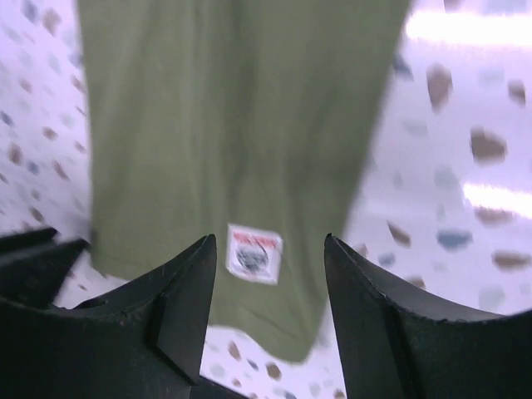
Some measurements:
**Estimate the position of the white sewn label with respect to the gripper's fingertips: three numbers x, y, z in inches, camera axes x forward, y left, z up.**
(4.2, 0.5, -0.7)

